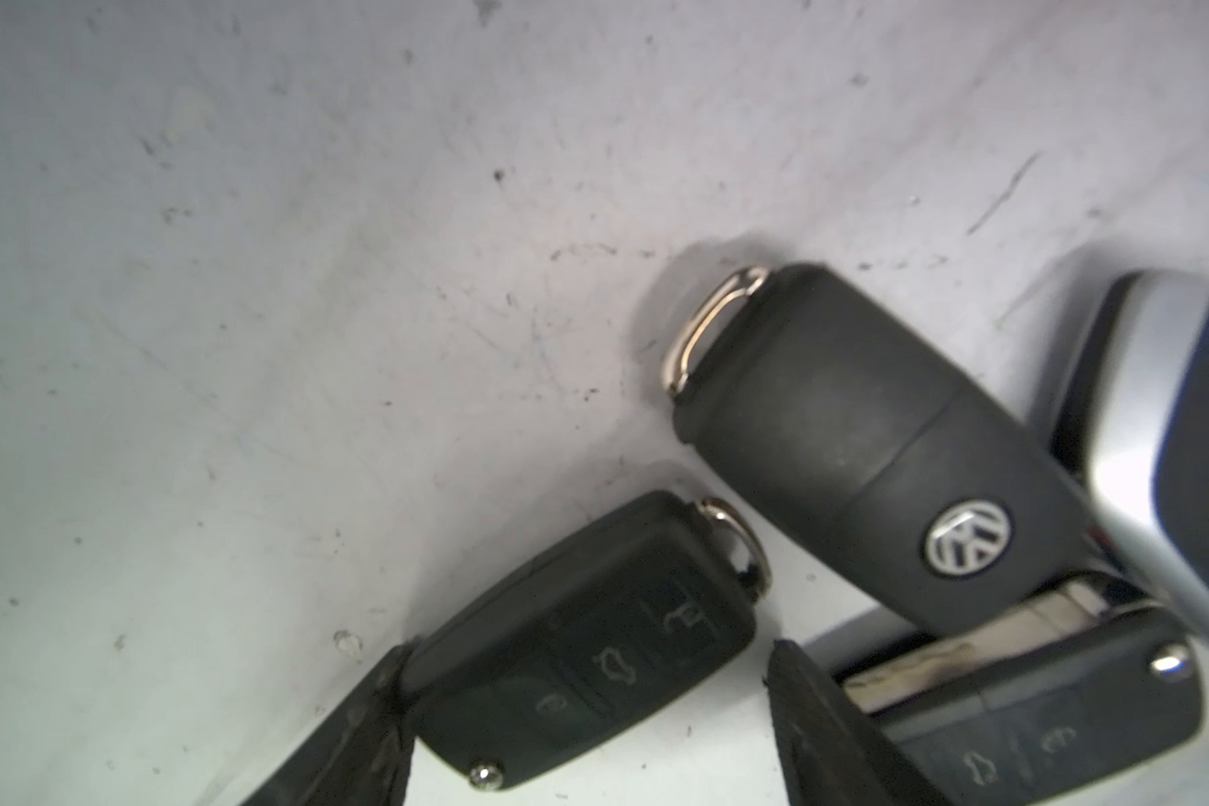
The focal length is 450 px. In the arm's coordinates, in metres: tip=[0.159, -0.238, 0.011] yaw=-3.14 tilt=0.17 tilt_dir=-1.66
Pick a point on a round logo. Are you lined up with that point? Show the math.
Round logo: at (969, 535)
Spot straight below the gripper: (574, 657)
Offset right in the image: about 0.059 m
Offset up in the image: about 0.038 m
Image right, in the arm's axes = (cos(yaw), sin(yaw)) = (cos(-3.14), sin(-3.14)) = (-1.000, -0.002)
Image up, in the arm's axes = (-sin(yaw), cos(yaw)) = (0.002, -1.000)
Move = offset right * image right + offset up * image up = 0.059 * (-1.000, -0.002) + 0.038 * (0.002, -1.000) = (-0.059, -0.038) m
Target = tip + move = (0.159, -0.238) + (-0.059, -0.038) = (0.100, -0.276) m
Length of the move = sqrt((-0.059)^2 + (-0.038)^2) = 0.070 m
Lined up (within 0.02 m)? 0.070 >= 0.02, so no
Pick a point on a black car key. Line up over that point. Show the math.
Black car key: at (620, 616)
Spot straight below the gripper: (574, 657)
Offset right in the image: about 0.007 m
Offset up in the image: about 0.024 m
Image right, in the arm's axes = (cos(yaw), sin(yaw)) = (cos(-3.14), sin(-3.14)) = (-1.000, -0.002)
Image up, in the arm's axes = (-sin(yaw), cos(yaw)) = (0.002, -1.000)
Move = offset right * image right + offset up * image up = 0.007 * (-1.000, -0.002) + 0.024 * (0.002, -1.000) = (-0.007, -0.024) m
Target = tip + move = (0.159, -0.238) + (-0.007, -0.024) = (0.152, -0.262) m
Length of the move = sqrt((-0.007)^2 + (-0.024)^2) = 0.025 m
Lined up to begin with (within 0.02 m)? 0.025 >= 0.02, so no
